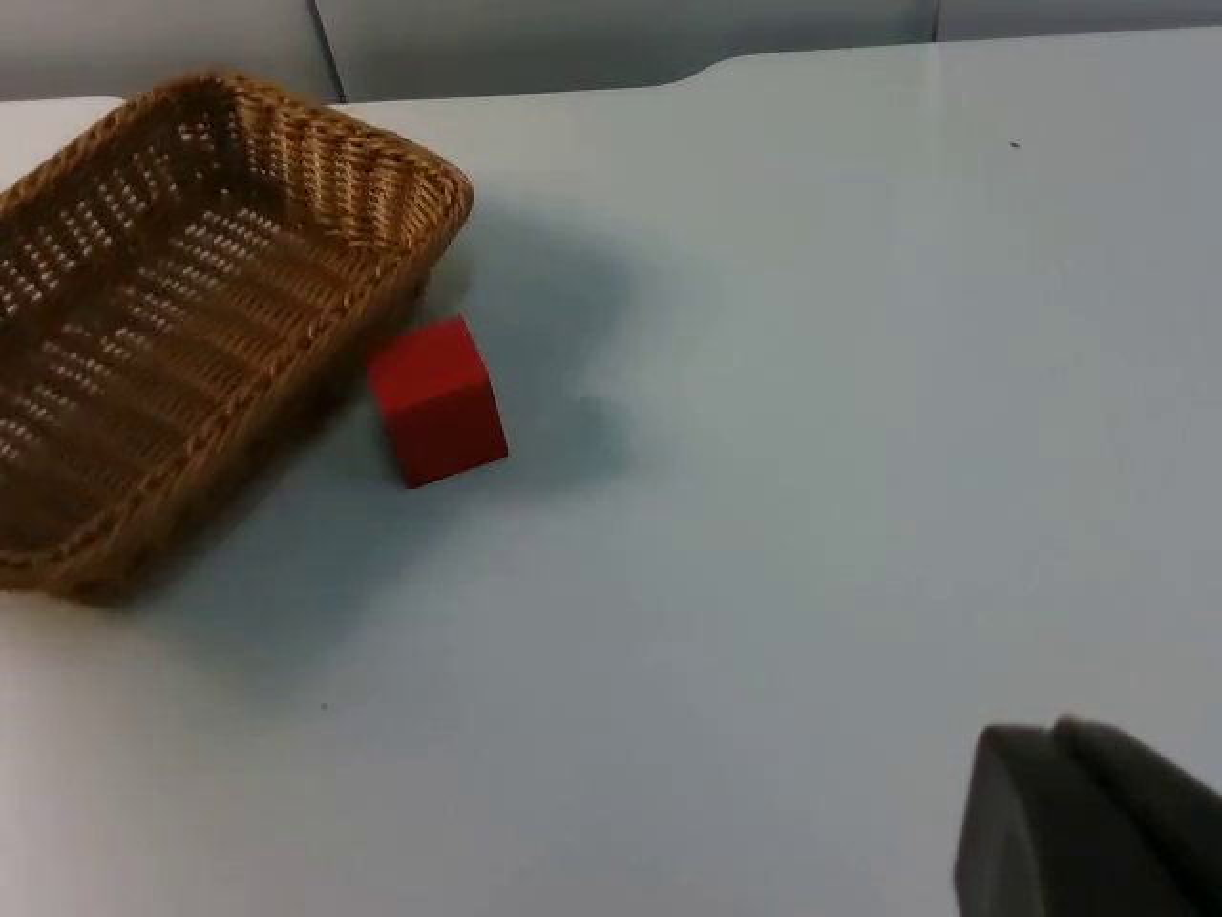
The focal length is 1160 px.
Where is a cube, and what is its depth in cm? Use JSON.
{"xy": [436, 404], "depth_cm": 49.4}
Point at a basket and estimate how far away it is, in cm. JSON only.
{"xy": [342, 136], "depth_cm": 59.4}
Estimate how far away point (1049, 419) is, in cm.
51.0
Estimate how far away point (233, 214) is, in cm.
65.6
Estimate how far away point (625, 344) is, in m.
0.58
